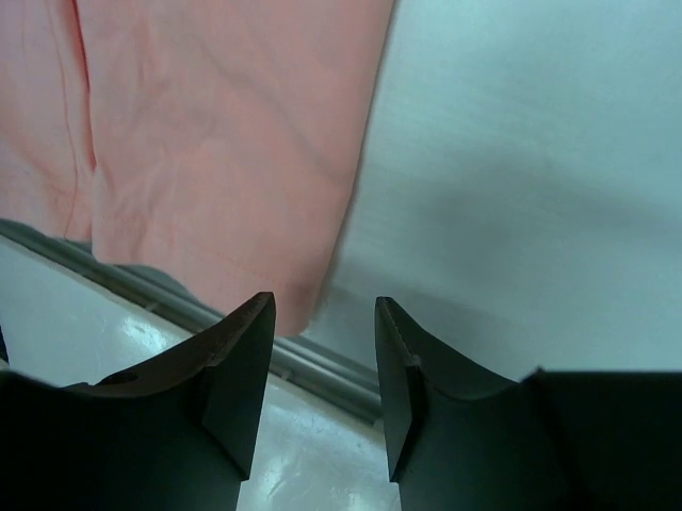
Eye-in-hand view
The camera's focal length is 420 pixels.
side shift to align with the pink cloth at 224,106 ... 42 mm to the left
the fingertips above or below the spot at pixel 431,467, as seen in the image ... above
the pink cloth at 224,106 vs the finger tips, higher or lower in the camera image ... higher
